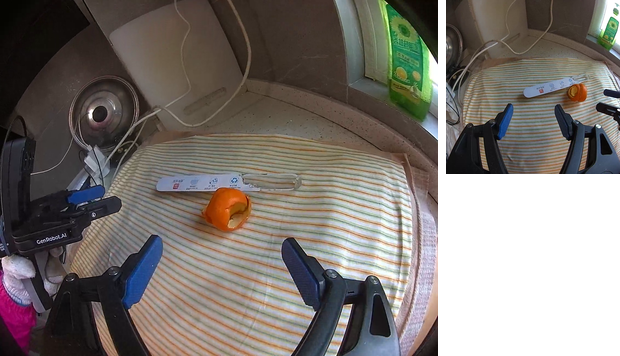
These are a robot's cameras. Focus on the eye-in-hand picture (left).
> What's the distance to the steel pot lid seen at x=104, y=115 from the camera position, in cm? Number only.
46.0
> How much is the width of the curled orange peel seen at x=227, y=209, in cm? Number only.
4.6
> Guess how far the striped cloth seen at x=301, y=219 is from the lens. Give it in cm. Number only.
16.7
